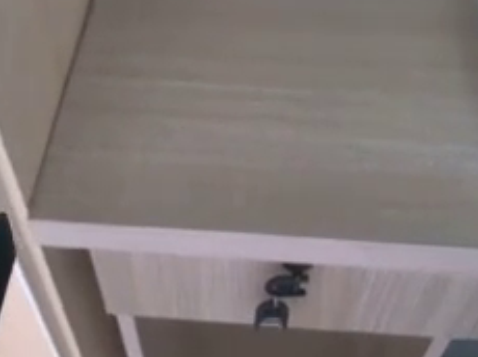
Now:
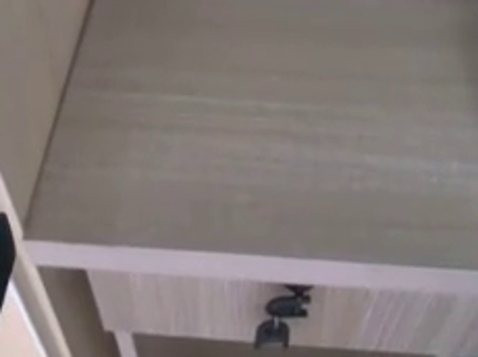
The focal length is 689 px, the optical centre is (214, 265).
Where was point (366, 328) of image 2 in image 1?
[364, 310]
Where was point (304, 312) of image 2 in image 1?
[302, 291]
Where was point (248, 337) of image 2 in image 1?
[248, 318]
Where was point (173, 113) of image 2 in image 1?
[174, 98]
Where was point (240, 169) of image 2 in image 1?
[239, 151]
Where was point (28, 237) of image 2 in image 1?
[33, 217]
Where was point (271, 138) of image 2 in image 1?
[270, 122]
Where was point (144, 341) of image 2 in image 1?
[146, 325]
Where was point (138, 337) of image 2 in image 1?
[140, 320]
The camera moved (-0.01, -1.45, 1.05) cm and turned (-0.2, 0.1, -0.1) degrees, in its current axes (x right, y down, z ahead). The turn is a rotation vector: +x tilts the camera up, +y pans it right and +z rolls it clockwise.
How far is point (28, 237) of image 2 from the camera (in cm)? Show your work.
Match in image 1: (33, 217)
Lens distortion: small
With the camera's turn undone = (33, 217) rotated by (0.2, -0.1, 0.1) degrees = (32, 214)
Parallax in y = 214 - 237 = -23 px
Pixels from centre = 214 - 265 = -51 px
Depth = (focal length * move down - pixels from centre * move ahead) / parallax = (689 * (-1.45) - (-51) * 1.05) / (-23) = (-999.05 - (-53.55)) / (-23) = -945.5 / (-23) = 41.1 cm
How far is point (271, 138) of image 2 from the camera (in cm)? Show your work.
Match in image 1: (270, 122)
Lens distortion: small
With the camera's turn undone = (270, 122) rotated by (0.2, -0.1, 0.1) degrees = (269, 120)
Parallax in y = 120 - 138 = -18 px
Pixels from centre = 120 - 265 = -145 px
Depth = (focal length * move down - pixels from centre * move ahead) / parallax = (689 * (-1.45) - (-145) * 1.05) / (-18) = (-999.05 - (-152.25)) / (-18) = -846.8 / (-18) = 47.0 cm
